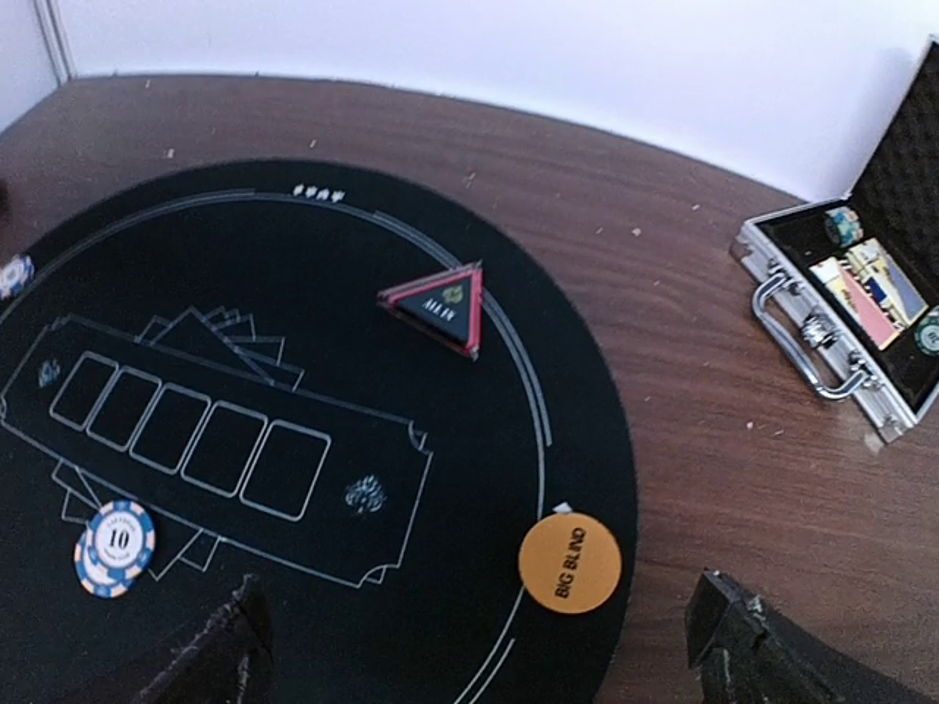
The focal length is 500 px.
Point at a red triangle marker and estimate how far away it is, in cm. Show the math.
Pixel: (442, 304)
Edge pixels: (389, 310), (480, 310)
Size in the image = 480 - 389 = 91 px
Physical size ≈ 5.3 cm
Distance from the camera = focal length · physical size / size in the image = 500 · 5.3 / 91 = 29.1 cm
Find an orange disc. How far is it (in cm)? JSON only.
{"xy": [568, 556], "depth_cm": 21.2}
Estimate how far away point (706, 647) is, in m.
0.08
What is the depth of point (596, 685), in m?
0.18
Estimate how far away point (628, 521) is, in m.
0.23
